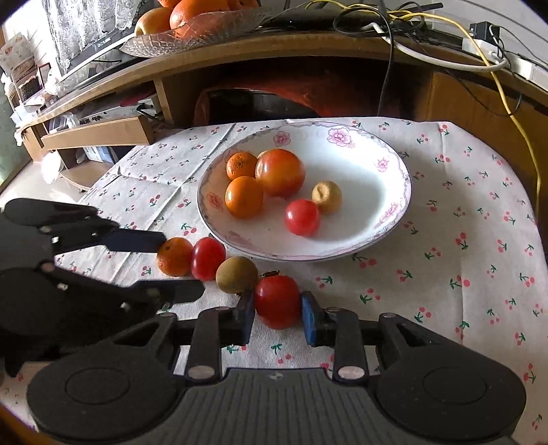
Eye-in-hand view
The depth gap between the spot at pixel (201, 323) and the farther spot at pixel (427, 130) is 158 millimetres.
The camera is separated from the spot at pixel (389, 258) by 180 millimetres.
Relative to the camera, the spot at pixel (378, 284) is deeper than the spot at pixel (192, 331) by 84 millimetres.
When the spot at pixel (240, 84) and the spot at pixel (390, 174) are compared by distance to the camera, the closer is the spot at pixel (390, 174).
